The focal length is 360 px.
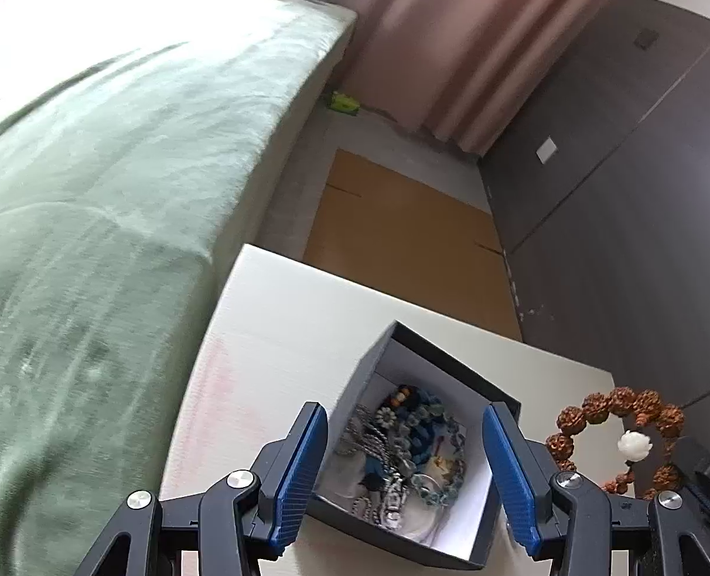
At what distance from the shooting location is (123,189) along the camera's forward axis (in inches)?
10.36

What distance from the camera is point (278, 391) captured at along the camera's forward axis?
0.715ft

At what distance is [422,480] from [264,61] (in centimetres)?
63.3

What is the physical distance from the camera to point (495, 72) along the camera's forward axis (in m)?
1.205

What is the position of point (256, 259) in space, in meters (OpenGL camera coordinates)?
(-0.076, 0.022, -0.272)

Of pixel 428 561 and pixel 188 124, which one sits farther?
pixel 188 124

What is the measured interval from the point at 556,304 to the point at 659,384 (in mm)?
416

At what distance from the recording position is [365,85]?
1366mm

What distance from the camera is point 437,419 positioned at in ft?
0.739

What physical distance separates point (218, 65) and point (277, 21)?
0.389 metres

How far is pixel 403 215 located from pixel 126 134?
931mm

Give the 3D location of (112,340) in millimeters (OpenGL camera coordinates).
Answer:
(-157, -30, -192)

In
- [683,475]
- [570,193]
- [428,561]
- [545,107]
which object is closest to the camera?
[683,475]

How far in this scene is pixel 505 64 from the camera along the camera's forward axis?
1174 mm

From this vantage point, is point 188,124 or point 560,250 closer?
point 188,124

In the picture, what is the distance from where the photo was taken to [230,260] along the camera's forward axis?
339 millimetres

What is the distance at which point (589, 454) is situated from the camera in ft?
0.901

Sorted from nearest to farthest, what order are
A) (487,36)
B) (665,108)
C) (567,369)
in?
(567,369)
(665,108)
(487,36)

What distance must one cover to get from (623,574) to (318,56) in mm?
944

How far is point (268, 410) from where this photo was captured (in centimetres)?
20.9

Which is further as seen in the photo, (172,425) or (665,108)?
(665,108)

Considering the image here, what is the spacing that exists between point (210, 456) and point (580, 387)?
359 mm

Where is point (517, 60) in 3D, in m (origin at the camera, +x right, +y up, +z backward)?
(0.618, 0.952, -1.149)
